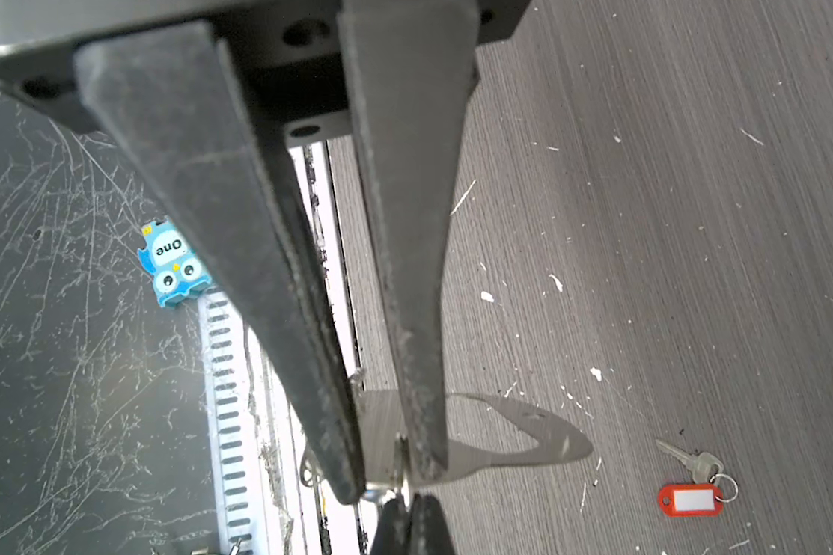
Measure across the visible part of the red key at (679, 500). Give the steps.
True size ≈ 4.6 cm
Edge pixels: (658, 501), (718, 499)
Apparent size = √((718 − 658)² + (501 − 499)²) = 60 px
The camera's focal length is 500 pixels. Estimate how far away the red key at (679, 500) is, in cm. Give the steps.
Distance from the camera = focal length × true size / apparent size = 500 × 4.6 / 60 = 38.3 cm
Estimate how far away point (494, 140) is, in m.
0.453
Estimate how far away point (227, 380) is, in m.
0.419
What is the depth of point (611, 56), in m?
0.464
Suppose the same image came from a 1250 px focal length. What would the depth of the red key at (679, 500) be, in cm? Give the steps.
Distance from the camera = focal length × true size / apparent size = 1250 × 4.6 / 60 = 95.8 cm
